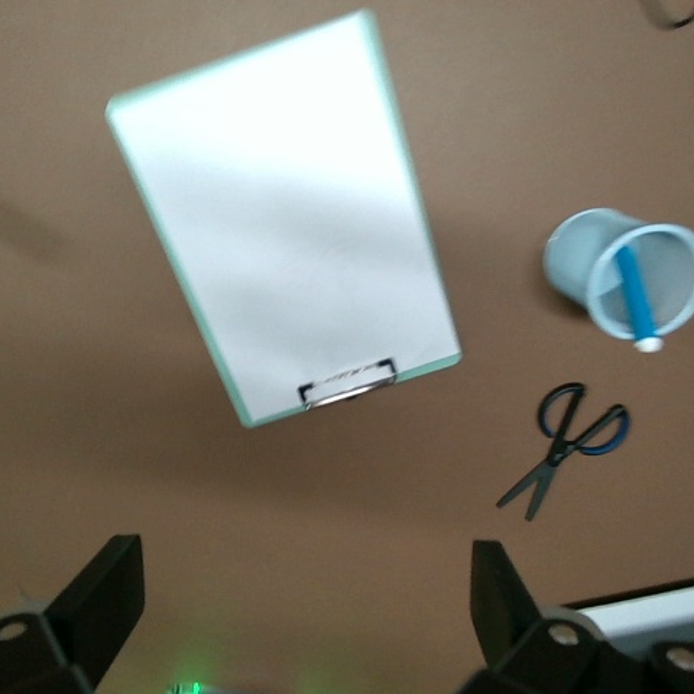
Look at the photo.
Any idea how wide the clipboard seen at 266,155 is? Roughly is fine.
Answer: 9in.
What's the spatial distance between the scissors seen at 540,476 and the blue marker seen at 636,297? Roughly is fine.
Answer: 9in.
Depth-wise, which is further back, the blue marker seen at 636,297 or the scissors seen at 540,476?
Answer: The scissors.
